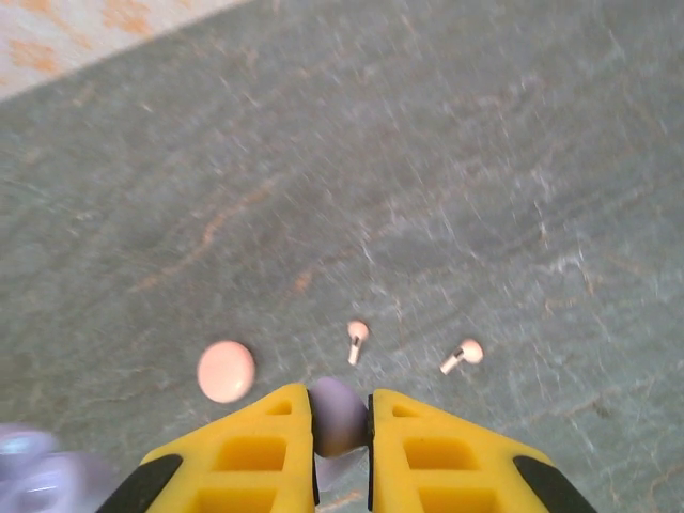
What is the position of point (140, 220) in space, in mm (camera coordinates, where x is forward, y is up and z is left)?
(436, 34, 216)

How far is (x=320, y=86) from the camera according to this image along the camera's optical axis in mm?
410

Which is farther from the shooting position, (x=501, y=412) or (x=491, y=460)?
(x=501, y=412)

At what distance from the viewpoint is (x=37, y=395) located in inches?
16.41

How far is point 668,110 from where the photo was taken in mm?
307

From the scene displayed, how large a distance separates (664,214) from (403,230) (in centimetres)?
18.4

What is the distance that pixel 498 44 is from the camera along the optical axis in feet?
1.191

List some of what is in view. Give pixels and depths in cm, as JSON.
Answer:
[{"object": "round pink case", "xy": [226, 371], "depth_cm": 33.8}]

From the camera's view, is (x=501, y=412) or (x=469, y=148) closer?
(x=501, y=412)

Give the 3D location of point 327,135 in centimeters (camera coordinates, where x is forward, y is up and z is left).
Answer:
(39.2, 11.1, 1.8)

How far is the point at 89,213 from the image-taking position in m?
0.462

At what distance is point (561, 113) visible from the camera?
0.330 meters

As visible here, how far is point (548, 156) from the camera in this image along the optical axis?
0.324 m

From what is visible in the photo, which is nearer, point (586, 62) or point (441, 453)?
point (441, 453)

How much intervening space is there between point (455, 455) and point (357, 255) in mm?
282

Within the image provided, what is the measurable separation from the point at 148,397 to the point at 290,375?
14.3 cm

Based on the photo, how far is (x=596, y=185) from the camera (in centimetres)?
30.8

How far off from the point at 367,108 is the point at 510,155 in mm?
136
